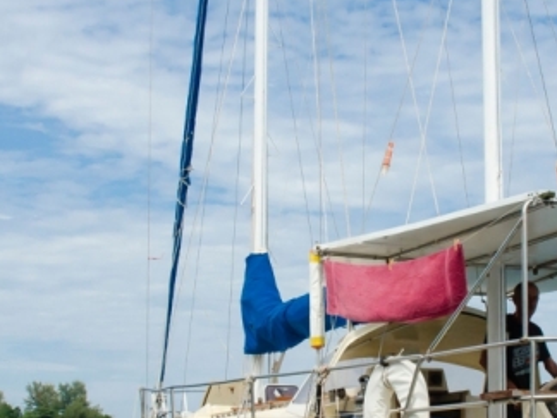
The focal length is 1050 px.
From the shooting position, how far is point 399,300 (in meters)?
10.1

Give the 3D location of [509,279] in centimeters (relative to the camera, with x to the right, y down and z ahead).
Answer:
(256, 78, 1147)

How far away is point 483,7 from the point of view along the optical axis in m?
12.3

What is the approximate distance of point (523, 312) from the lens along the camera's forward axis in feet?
30.2

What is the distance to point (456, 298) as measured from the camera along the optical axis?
9.65m

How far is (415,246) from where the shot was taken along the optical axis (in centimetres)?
1083

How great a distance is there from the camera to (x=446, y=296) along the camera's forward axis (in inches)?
381

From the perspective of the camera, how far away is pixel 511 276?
452 inches

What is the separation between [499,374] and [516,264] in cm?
137

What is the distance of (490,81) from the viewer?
12.1 metres

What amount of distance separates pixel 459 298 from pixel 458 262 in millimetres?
356

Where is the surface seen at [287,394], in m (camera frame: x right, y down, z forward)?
(0.14, 2.67, 14.98)

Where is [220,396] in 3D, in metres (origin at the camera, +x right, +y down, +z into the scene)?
(-0.90, 2.92, 16.33)

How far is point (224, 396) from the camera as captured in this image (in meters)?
16.2

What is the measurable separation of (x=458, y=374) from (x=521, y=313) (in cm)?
209

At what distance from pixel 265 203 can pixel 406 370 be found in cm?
744
